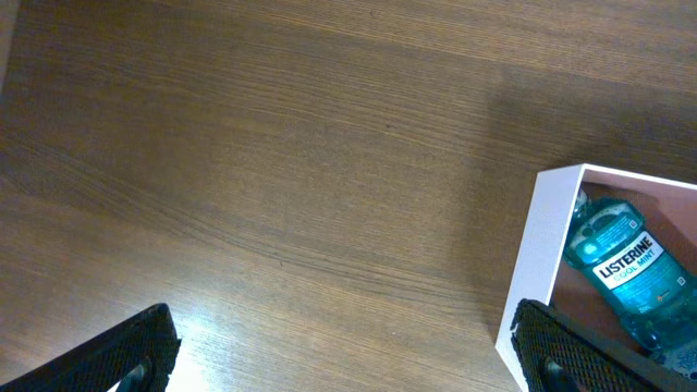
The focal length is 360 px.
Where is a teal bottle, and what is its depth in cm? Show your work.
Location: (630, 267)
Opposite edges: (602, 295), (660, 245)
Size in pixels = sqrt((660 - 602)^2 + (295 - 245)^2) = 77 px
Actual size ≈ 6.7 cm
Depth = focal length * actual size / size in pixels = 360 * 6.7 / 77 = 31.3 cm
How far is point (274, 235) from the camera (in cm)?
40.9
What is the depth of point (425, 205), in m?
0.38
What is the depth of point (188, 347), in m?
0.42
